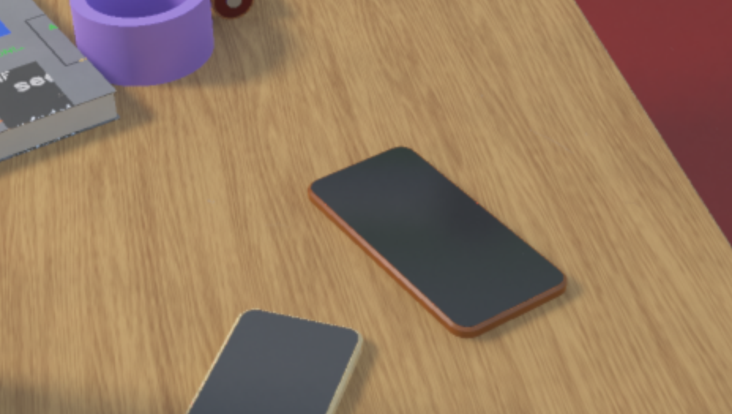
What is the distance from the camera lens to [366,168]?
0.89m

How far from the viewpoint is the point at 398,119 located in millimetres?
939

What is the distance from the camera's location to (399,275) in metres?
0.81

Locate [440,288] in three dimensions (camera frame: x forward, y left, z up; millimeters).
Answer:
(797, -41, -45)

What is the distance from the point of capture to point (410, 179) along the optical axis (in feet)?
2.87

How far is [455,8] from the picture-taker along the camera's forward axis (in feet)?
3.44

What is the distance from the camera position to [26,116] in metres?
0.91

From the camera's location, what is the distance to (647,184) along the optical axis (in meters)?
0.88

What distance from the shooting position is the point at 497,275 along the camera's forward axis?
80.5 centimetres

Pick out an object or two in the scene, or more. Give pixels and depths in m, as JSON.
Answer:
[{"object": "phone", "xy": [437, 242], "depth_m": 0.828}]
